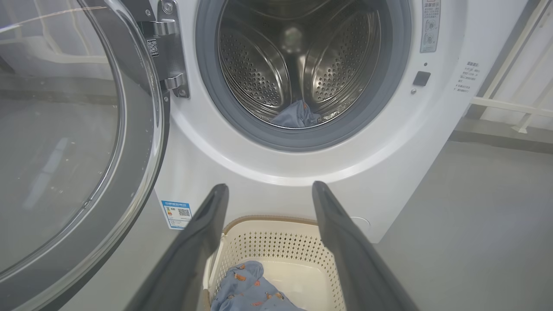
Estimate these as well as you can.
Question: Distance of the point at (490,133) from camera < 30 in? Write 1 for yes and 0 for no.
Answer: 0

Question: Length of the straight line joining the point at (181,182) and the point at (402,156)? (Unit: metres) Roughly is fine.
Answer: 0.45 m

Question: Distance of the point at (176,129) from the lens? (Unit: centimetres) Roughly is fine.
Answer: 38 cm

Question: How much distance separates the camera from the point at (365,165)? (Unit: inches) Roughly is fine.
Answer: 17 in

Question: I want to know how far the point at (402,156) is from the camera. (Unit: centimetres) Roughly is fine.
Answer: 41 cm

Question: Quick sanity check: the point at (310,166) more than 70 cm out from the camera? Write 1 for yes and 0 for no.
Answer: 0

